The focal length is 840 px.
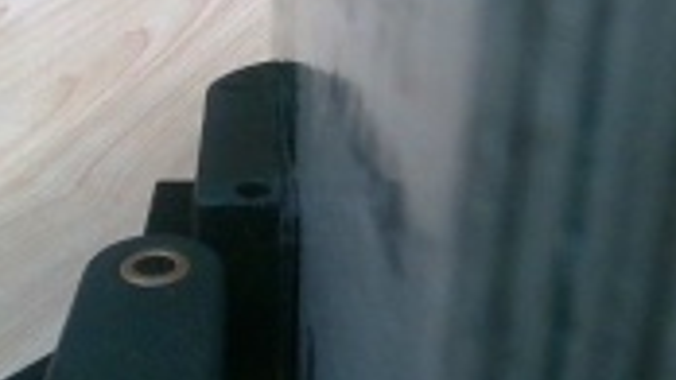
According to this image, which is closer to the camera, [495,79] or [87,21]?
[495,79]

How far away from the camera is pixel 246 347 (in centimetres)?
9.2

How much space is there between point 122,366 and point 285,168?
4.2 cm

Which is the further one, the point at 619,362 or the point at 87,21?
the point at 87,21

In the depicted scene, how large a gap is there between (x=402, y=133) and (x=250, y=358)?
4.4 centimetres

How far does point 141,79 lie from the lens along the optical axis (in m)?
0.314

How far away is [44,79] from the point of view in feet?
1.017

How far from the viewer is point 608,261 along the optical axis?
1.92 inches

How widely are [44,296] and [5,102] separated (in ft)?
0.326

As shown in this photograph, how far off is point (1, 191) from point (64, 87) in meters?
0.060

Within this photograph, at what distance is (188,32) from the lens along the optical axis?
34.1 centimetres

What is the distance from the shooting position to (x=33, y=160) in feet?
0.902

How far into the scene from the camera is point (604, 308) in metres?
0.050

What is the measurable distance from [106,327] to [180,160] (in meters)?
0.212

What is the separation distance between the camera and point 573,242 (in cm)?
4.8

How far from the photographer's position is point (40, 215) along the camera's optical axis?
0.256 meters

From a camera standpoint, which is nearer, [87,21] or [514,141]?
[514,141]

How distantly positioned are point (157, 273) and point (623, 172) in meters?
0.047

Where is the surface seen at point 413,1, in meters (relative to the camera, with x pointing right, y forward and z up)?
(0.005, 0.054, 0.012)

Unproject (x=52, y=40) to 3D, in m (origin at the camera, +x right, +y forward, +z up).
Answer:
(-0.117, 0.332, 0.061)

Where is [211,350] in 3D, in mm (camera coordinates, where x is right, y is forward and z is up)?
(-11, 70, -13)
